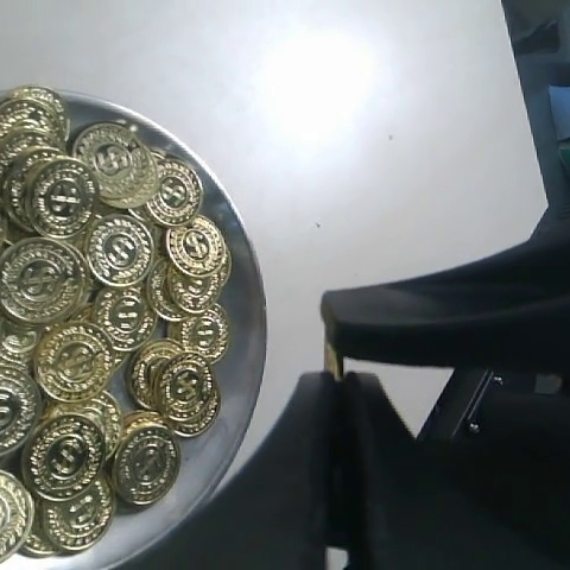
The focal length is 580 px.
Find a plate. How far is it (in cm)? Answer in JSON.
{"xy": [133, 533], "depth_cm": 26.3}
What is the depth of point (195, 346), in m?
0.300
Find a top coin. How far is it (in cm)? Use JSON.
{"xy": [112, 151], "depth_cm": 26.5}
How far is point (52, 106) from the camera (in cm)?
23.9
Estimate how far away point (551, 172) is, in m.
3.161
